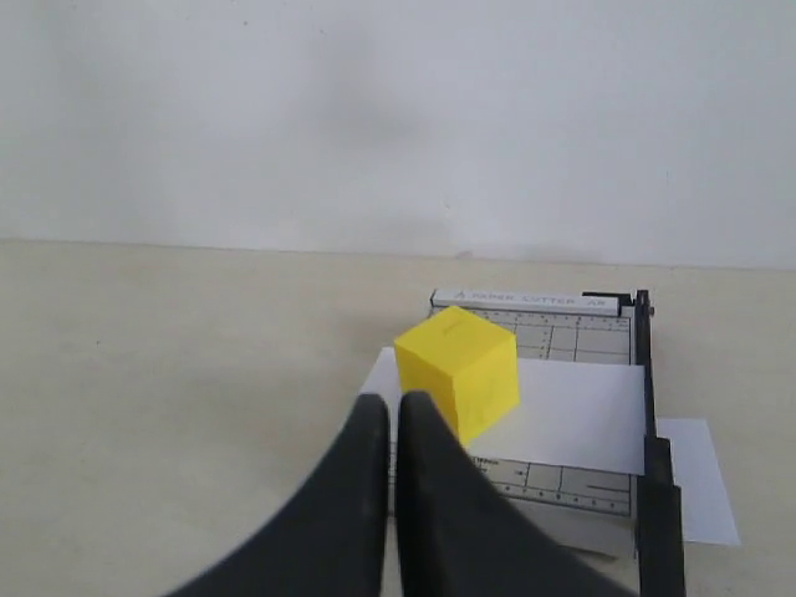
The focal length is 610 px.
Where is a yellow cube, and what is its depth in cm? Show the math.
Pixel: (457, 357)
Edges: (416, 326), (511, 408)
Size in pixels = sqrt((511 - 416)**2 + (408 - 326)**2) = 125 px
Physical size ~ 8.9 cm
Depth = focal length * physical size / size in pixels = 610 * 8.9 / 125 = 43.4 cm
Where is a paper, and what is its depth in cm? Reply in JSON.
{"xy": [709, 522], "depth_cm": 38.6}
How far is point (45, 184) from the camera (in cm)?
92.0
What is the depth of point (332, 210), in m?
0.765
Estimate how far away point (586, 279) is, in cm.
65.7
